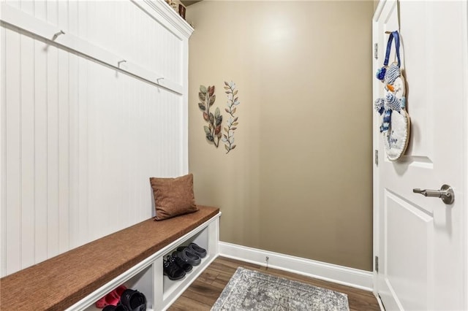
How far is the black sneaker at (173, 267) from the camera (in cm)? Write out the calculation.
Edge pixels: (163, 257), (182, 278)
True size parallel to the image plane: about 22.9 cm
Apparent size = sqrt((182 - 163)^2 + (278 - 257)^2) = 28 px
Focal length: about 210 px
Distance from the camera = focal length * true size / apparent size = 210 * 22.9 / 28 = 171.8 cm
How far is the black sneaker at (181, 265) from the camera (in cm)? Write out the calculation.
Edge pixels: (172, 256), (191, 270)
True size parallel to the image plane: about 20.0 cm
Apparent size = sqrt((191 - 172)^2 + (270 - 256)^2) = 24 px
Distance from the camera = focal length * true size / apparent size = 210 * 20.0 / 24 = 175.0 cm
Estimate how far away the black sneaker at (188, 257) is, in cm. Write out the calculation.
Edge pixels: (176, 249), (200, 263)
True size parallel to the image plane: about 25.2 cm
Apparent size = sqrt((200 - 176)^2 + (263 - 249)^2) = 28 px
Distance from the camera = focal length * true size / apparent size = 210 * 25.2 / 28 = 189.0 cm
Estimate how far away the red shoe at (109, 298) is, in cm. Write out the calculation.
Edge pixels: (96, 308), (126, 287)
True size parallel to the image plane: about 22.8 cm
Apparent size = sqrt((126 - 96)^2 + (308 - 287)^2) = 37 px
Distance from the camera = focal length * true size / apparent size = 210 * 22.8 / 37 = 129.4 cm
